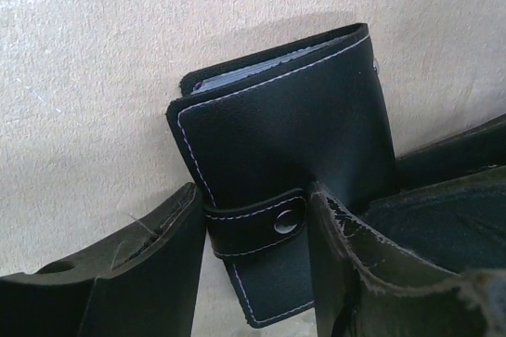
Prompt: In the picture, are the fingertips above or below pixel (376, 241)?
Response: above

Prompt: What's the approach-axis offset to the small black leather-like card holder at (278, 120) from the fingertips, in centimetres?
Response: approximately 1.0 centimetres

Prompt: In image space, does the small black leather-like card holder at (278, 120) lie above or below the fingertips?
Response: above

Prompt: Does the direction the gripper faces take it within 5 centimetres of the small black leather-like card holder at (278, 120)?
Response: yep

